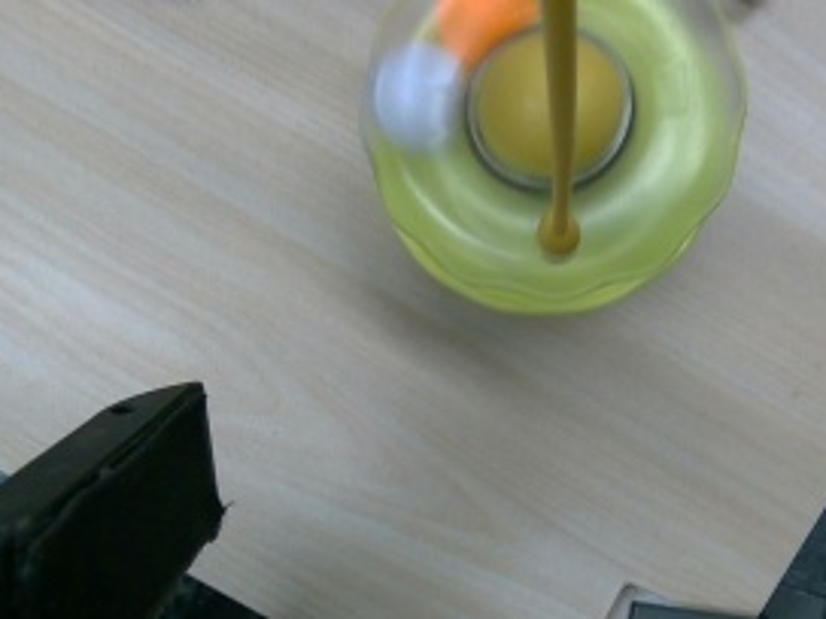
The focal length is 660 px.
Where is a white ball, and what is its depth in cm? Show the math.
Pixel: (420, 71)
Edges: (417, 43), (417, 150)
Size in the image = 150 − 43 = 107 px
True size ≈ 2.3 cm
Distance = focal length × true size / size in the image = 660 × 2.3 / 107 = 14.2 cm
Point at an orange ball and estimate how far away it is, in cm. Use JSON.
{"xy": [478, 31], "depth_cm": 14.3}
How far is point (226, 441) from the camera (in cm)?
20.6
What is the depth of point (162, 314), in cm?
20.3
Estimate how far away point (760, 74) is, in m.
0.198
